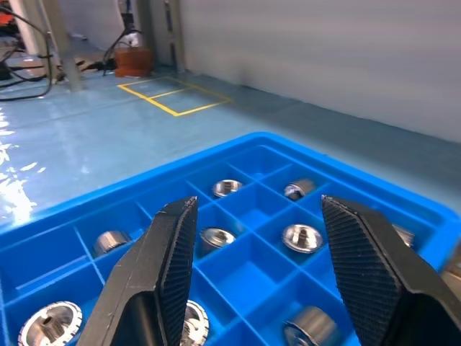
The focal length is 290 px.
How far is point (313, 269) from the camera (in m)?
0.218
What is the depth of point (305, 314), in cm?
18.8
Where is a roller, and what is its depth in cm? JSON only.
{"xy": [301, 237], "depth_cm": 24.7}
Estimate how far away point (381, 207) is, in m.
0.250
